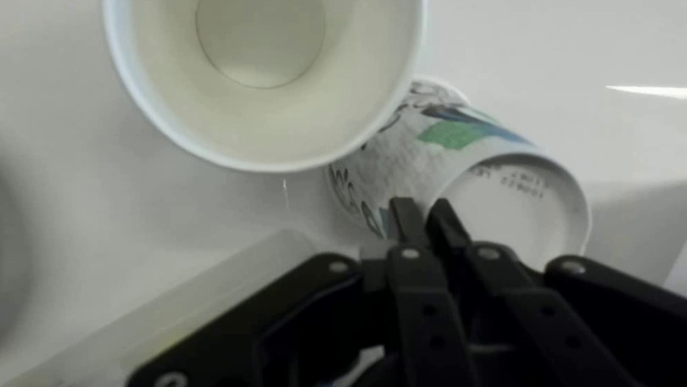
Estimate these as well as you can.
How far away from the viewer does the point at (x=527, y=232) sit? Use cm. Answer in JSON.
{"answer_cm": 19.2}
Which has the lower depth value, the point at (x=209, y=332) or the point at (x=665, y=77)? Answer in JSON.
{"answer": "point at (x=209, y=332)"}
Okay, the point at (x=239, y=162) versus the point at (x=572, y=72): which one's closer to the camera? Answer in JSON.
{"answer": "point at (x=239, y=162)"}
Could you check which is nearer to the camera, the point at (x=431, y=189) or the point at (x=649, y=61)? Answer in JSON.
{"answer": "point at (x=431, y=189)"}
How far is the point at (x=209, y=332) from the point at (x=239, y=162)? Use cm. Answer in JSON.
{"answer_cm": 5.4}
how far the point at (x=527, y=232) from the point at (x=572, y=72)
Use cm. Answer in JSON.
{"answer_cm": 13.4}
